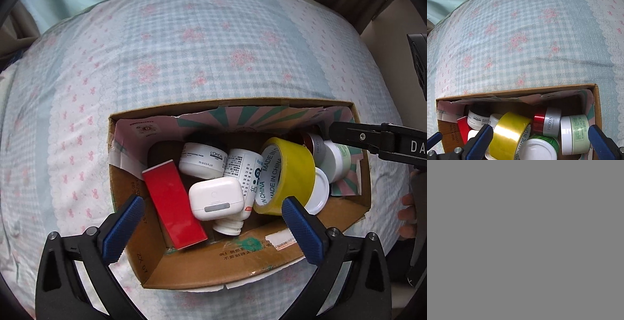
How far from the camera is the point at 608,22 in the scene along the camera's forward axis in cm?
19.1

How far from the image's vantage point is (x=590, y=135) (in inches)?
3.68

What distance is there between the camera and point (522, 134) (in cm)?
14.5

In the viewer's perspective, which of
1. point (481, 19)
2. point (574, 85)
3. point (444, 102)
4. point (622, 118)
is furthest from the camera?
point (481, 19)

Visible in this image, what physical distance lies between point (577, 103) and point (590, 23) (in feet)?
0.619

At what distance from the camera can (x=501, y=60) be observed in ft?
0.858

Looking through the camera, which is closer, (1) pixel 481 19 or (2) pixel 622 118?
(2) pixel 622 118

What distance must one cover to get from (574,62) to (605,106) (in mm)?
108

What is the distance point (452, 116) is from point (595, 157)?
30.5 centimetres

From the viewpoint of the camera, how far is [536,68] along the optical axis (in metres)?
0.229

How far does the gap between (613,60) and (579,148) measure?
18.7cm

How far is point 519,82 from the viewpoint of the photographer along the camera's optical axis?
23.8 cm

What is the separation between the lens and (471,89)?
0.280m

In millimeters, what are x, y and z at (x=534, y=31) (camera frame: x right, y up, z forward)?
(18, 114, 246)

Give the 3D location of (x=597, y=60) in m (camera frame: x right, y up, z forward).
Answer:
(0.143, 0.045, 0.190)

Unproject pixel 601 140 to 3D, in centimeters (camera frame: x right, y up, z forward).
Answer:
(6.5, -5.2, 7.0)

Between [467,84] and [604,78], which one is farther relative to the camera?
[467,84]

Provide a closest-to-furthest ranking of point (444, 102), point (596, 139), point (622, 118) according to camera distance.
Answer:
1. point (596, 139)
2. point (622, 118)
3. point (444, 102)

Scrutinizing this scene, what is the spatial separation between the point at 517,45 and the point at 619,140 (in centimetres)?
31.7

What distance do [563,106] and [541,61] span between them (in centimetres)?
10.2

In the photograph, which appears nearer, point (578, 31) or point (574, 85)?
point (574, 85)

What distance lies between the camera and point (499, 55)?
266mm

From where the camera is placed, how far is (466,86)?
29.0cm
